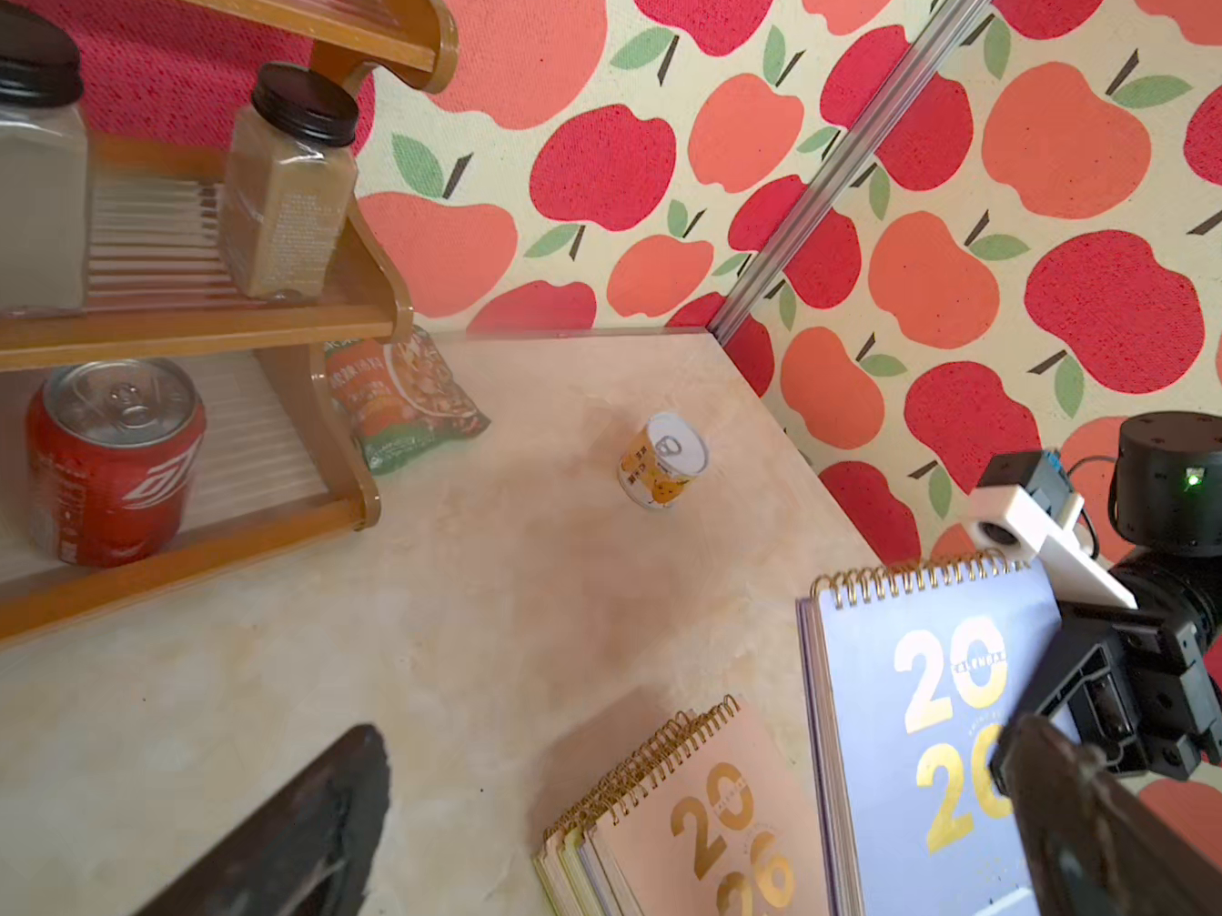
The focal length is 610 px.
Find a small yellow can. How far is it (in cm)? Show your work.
Location: (663, 458)
Edge pixels: (629, 495), (692, 428)
Span in pixels = sqrt((692 - 629)^2 + (495 - 428)^2) = 92 px
Actual span: about 9.1 cm
Depth = focal length * actual span / span in pixels = 610 * 9.1 / 92 = 60.3 cm
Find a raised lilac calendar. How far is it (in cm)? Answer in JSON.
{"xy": [923, 749], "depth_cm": 25.2}
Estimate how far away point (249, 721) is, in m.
0.336
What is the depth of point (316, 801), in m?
0.078
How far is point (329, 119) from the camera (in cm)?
28.2
